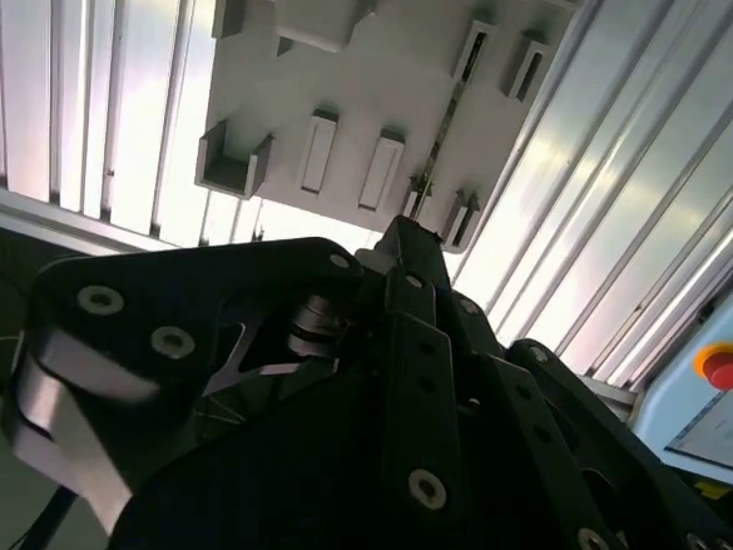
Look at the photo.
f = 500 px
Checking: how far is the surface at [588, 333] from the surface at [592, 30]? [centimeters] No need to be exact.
24 cm.
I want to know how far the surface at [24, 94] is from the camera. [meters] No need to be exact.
0.35 m.
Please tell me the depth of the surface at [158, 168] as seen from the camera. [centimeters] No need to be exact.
37 cm.
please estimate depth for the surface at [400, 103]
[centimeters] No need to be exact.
33 cm.
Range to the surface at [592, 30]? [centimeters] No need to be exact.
30 cm.
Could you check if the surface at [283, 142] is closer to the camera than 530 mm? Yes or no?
Yes.
